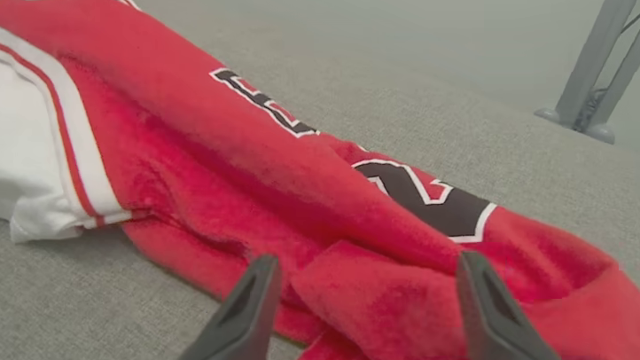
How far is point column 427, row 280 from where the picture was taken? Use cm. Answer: 12.2
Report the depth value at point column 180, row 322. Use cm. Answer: 18.1
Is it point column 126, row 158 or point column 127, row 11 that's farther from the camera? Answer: point column 127, row 11
